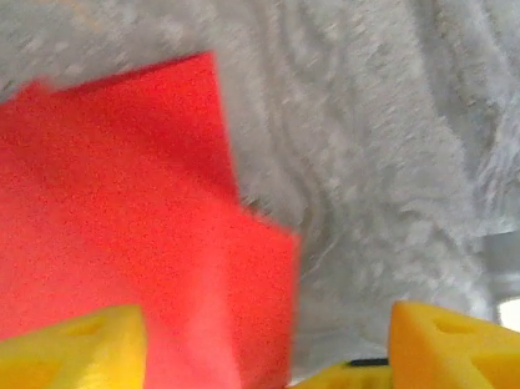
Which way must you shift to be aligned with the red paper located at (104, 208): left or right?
Left.

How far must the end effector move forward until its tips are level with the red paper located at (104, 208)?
Something like 2.4in.

